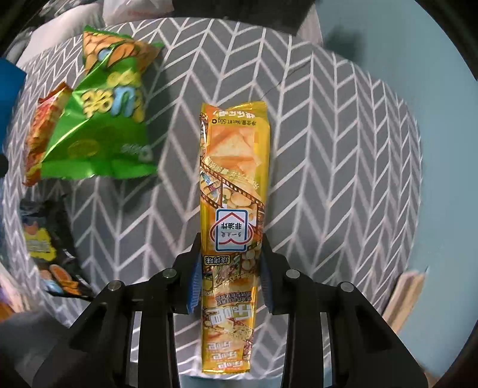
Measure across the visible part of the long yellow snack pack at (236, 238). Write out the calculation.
Real span ≈ 3.4 cm
Edge pixels: (201, 237), (262, 239)
Span in the image = √((262 − 201)² + (239 − 237)²) = 61 px
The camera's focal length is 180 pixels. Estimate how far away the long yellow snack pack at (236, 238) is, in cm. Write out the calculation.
Distance from the camera = focal length × real span ÷ span in the image = 180 × 3.4 ÷ 61 = 10.0 cm
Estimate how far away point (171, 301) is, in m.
0.06
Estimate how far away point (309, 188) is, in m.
0.12
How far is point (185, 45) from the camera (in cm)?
11.3
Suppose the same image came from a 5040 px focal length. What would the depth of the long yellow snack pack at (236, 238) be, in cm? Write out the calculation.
Distance from the camera = focal length × real span ÷ span in the image = 5040 × 3.4 ÷ 61 = 280.9 cm
